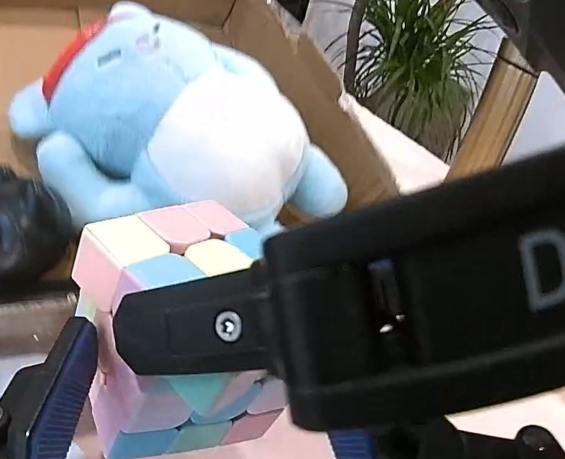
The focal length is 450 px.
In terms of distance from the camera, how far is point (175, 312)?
0.265 ft

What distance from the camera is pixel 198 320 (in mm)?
78

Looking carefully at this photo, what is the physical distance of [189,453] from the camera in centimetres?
19.0

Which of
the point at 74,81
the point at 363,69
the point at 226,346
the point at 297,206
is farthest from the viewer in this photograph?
the point at 363,69

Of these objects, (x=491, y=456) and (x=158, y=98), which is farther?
(x=158, y=98)

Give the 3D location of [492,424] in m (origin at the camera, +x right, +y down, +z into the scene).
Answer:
(0.151, 0.134, 0.262)

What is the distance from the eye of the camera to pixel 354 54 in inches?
56.05

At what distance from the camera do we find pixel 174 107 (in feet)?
0.718

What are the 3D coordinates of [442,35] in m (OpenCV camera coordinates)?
(0.537, -0.597, 1.252)

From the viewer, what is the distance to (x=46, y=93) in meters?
0.229

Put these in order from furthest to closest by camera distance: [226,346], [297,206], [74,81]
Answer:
[297,206] → [74,81] → [226,346]

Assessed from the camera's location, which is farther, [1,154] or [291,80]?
[291,80]

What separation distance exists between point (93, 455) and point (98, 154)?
6.16 inches

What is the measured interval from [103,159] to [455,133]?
1.454m

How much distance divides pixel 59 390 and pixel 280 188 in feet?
0.601

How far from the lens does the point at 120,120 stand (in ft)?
0.711

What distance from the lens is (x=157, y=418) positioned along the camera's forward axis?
0.111 meters

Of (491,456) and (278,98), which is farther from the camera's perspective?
(278,98)

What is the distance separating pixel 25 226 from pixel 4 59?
0.196 m

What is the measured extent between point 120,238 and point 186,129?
11.9 centimetres

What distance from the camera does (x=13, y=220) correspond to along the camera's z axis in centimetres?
17.5

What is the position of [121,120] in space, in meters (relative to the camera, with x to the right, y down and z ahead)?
(-0.084, -0.058, 0.217)

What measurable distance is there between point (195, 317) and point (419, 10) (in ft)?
4.711
